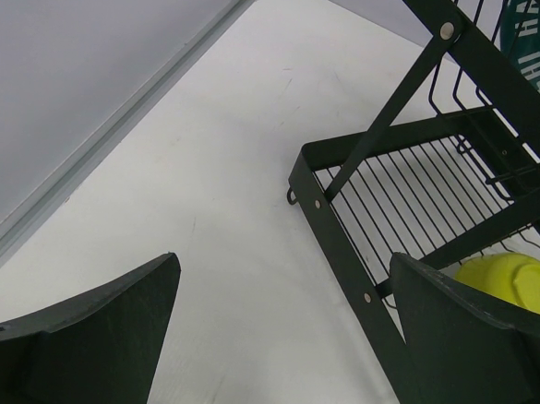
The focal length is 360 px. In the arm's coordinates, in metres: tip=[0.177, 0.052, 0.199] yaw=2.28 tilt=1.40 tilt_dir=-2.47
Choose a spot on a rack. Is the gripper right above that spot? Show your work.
Rack: pixel (479, 176)
Where the gripper would land: (237, 345)
Offset right in the image ≈ 0.311 m
Offset up in the image ≈ 0.234 m
Image right, in the arm's axes = (cos(yaw), sin(yaw)) = (cos(2.28), sin(2.28)) = (-0.651, 0.759)
Image up, in the arm's axes = (-sin(yaw), cos(yaw)) = (-0.759, -0.651)
Move = offset right × image right + offset up × image up = 0.311 × (-0.651, 0.759) + 0.234 × (-0.759, -0.651) = (-0.380, 0.084) m
Target = tip + move = (0.177, 0.052) + (-0.380, 0.084) = (-0.203, 0.136) m
Distance to move = √((-0.380)² + 0.084²) = 0.389 m
Lined up (within 0.02 m)? 0.389 ≥ 0.02, so no
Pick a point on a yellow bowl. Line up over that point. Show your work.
Yellow bowl: pixel (516, 278)
Where the gripper would land: (237, 345)
Offset right in the image ≈ 0.243 m
Offset up in the image ≈ 0.056 m
Image right, in the arm's axes = (cos(yaw), sin(yaw)) = (cos(2.28), sin(2.28)) = (-0.651, 0.759)
Image up, in the arm's axes = (-sin(yaw), cos(yaw)) = (-0.759, -0.651)
Move = offset right × image right + offset up × image up = 0.243 × (-0.651, 0.759) + 0.056 × (-0.759, -0.651) = (-0.201, 0.148) m
Target = tip + move = (0.177, 0.052) + (-0.201, 0.148) = (-0.024, 0.200) m
Distance to move = √((-0.201)² + 0.148²) = 0.250 m
Lined up already (within 0.02 m)? 0.250 ≥ 0.02, so no
